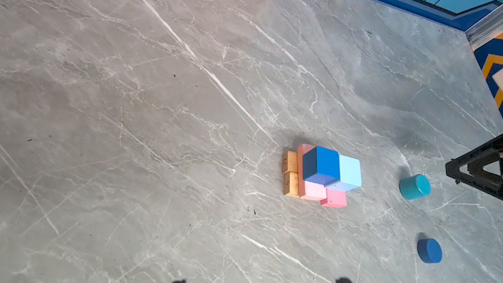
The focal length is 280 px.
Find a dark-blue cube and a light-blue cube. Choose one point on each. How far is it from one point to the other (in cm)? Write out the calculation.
Dark-blue cube: at (320, 160), depth ≈ 30.3 cm
Light-blue cube: at (348, 183), depth ≈ 31.0 cm
Gap in the image plane ≈ 4.0 cm
Depth gap = 31.0 - 30.3 = 0.7 cm
Distance = √(gap in the image plane² + depth gap²) = √(4.0² + 0.7²) = 4.1 cm
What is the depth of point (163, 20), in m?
0.358
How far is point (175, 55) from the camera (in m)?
0.346
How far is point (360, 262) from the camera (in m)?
0.348
